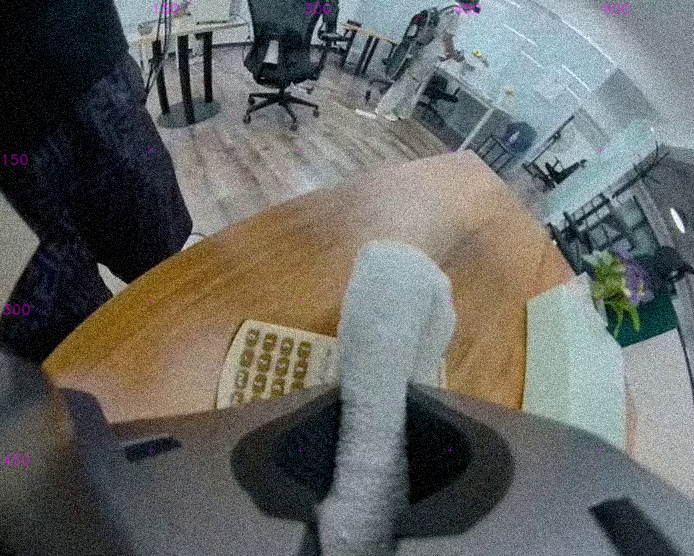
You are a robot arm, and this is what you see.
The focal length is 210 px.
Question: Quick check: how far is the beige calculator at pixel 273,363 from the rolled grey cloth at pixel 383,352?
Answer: roughly 8.4 cm

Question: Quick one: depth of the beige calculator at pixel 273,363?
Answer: roughly 13.9 cm

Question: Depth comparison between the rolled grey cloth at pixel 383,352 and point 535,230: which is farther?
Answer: point 535,230

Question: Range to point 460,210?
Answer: roughly 27.0 cm

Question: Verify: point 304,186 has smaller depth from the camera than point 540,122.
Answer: yes

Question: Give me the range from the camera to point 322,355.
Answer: roughly 14.8 cm

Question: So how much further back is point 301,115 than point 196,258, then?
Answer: roughly 142.9 cm

